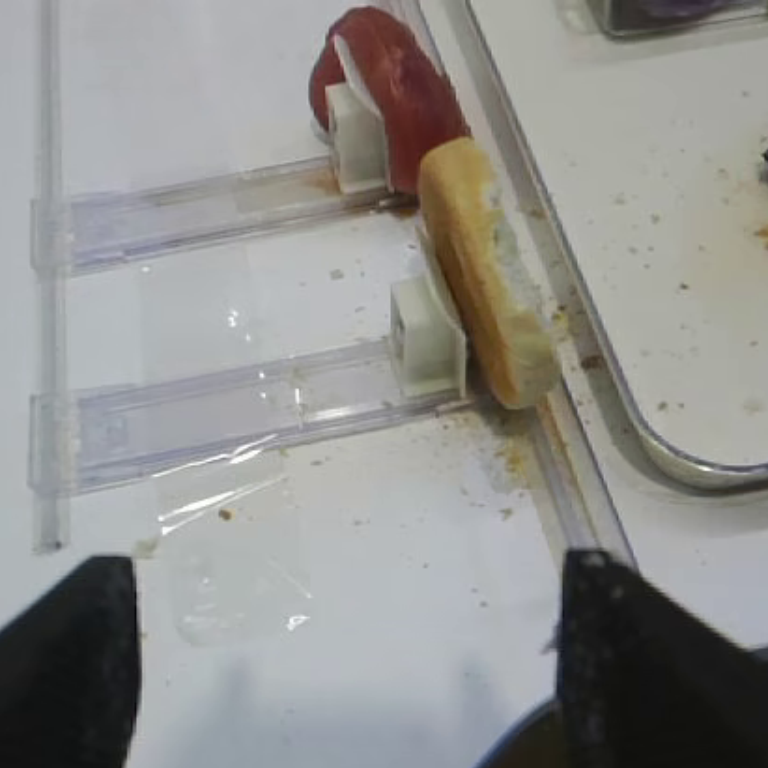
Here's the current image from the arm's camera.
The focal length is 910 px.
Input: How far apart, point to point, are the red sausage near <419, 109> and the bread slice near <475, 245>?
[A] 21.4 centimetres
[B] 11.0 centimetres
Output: [B] 11.0 centimetres
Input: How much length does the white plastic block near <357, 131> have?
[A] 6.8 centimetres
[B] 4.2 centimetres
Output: [B] 4.2 centimetres
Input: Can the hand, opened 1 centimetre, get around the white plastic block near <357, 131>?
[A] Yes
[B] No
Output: [B] No
